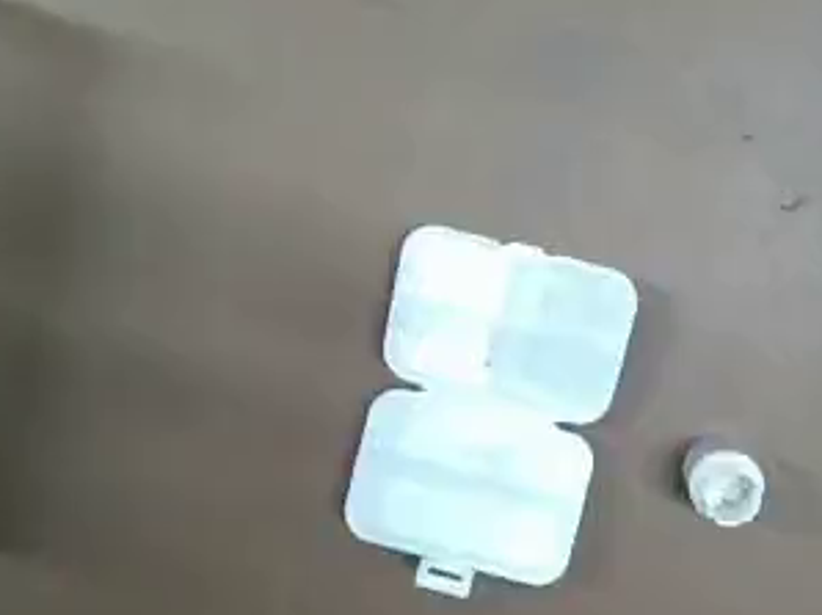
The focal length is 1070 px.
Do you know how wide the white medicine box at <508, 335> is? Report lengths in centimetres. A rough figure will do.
10 cm
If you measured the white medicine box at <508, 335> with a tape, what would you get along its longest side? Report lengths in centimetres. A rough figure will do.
16 cm
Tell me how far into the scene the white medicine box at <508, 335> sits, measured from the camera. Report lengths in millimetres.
495 mm
